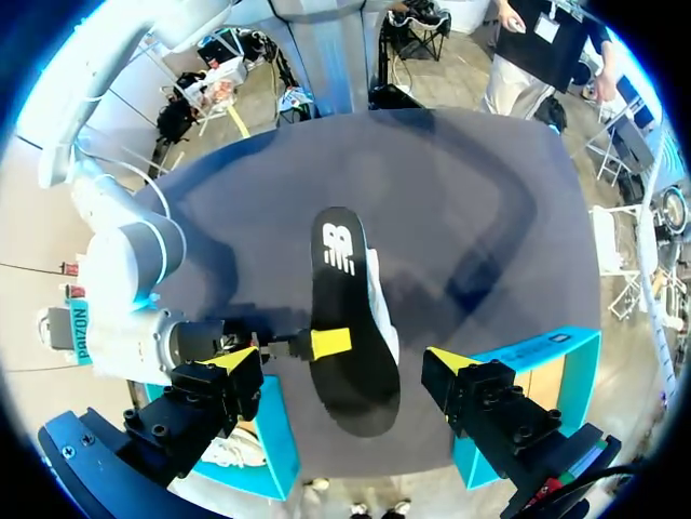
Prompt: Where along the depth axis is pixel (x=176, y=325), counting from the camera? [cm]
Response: I'd estimate 19.1 cm.

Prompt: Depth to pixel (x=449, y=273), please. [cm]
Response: The depth is 44.9 cm.

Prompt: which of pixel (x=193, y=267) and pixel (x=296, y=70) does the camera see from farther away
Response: Farther: pixel (x=296, y=70)

